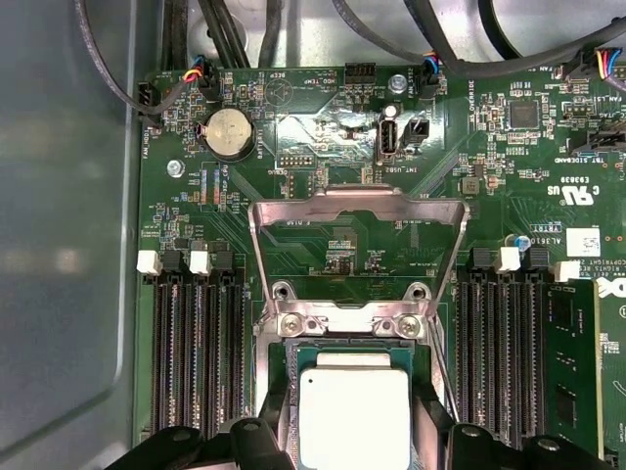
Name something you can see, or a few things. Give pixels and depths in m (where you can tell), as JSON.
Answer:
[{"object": "cover", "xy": [357, 200]}, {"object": "chip", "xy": [352, 416], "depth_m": 0.144}, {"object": "green board", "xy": [313, 147], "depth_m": 0.163}]

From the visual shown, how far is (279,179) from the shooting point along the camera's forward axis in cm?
16.4

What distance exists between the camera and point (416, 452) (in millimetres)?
145

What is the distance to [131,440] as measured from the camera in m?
0.163

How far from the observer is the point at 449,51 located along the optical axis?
137 millimetres

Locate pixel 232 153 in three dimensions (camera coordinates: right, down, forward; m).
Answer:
(-0.033, -0.037, 0.160)

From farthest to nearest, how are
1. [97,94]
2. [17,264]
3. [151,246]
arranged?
[151,246] → [97,94] → [17,264]

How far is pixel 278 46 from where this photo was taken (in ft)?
0.598

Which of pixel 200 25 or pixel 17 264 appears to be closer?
pixel 17 264

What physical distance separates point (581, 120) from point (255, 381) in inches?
6.74

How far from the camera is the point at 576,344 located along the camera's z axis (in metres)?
0.131

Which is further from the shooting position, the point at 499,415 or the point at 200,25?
the point at 200,25

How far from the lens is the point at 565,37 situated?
17.3cm

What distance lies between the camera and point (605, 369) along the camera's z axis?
0.499 feet

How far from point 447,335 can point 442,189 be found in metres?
0.059

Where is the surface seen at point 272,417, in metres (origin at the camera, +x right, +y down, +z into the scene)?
(-0.012, 0.054, 0.119)

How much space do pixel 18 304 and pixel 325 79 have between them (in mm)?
136

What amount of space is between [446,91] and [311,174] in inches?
2.62
